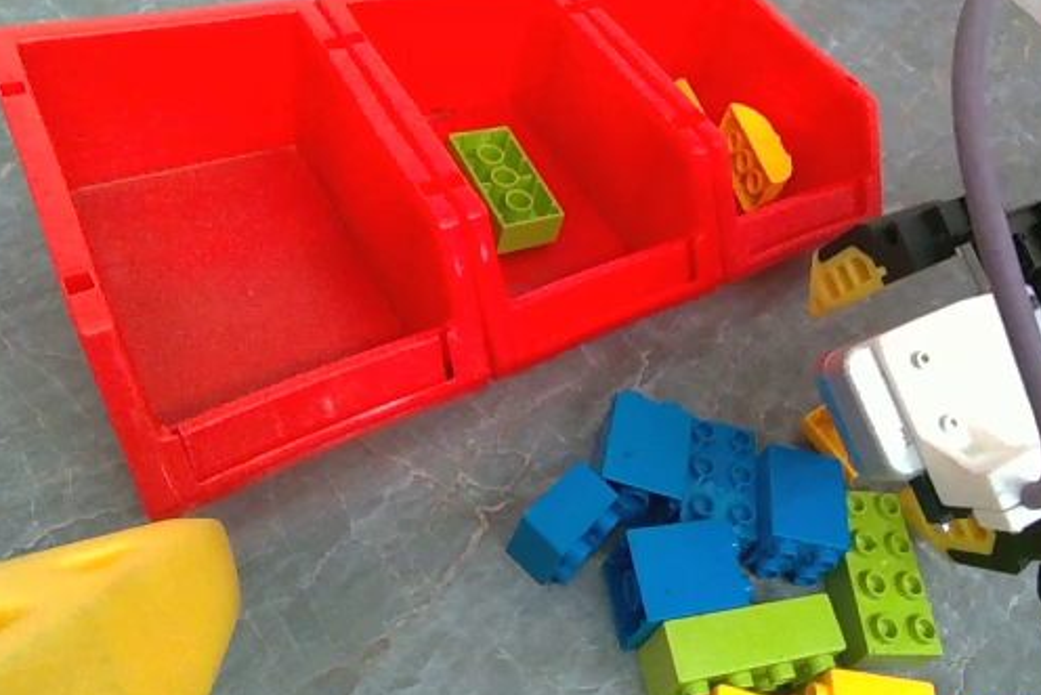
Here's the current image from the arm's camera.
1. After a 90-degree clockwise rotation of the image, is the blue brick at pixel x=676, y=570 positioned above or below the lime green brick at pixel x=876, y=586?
above
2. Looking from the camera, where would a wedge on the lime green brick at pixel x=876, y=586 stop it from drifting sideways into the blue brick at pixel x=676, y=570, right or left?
left
